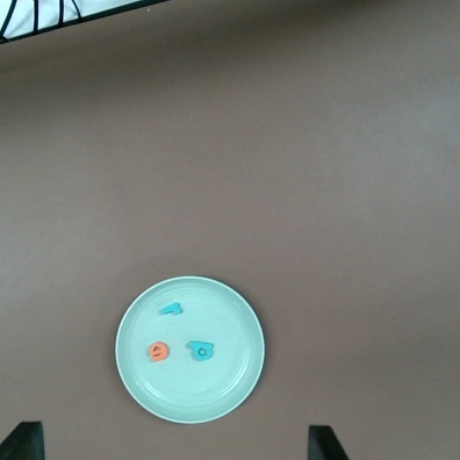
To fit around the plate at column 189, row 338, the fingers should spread 20.0 cm.
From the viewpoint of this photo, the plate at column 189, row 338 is 62.2 cm away.
